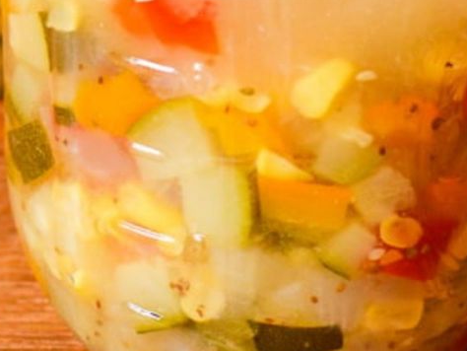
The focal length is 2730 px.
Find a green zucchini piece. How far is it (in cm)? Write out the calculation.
Position in the image: (219, 204)
Edges: (202, 170), (236, 245)
Apparent span = √((236 - 202)² + (245 - 170)²) = 82 px
True span ≈ 1.2 cm
Distance = focal length × true span / apparent span = 2730 × 1.2 / 82 = 40.0 cm
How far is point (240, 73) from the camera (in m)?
0.400
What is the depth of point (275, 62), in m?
0.399
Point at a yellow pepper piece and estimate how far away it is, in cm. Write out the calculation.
Position in the image: (304, 204)
Edges: (257, 192), (346, 211)
Apparent span = √((346 - 257)² + (211 - 192)²) = 91 px
True span ≈ 1.3 cm
Distance = focal length × true span / apparent span = 2730 × 1.3 / 91 = 39.0 cm
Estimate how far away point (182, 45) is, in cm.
40.2
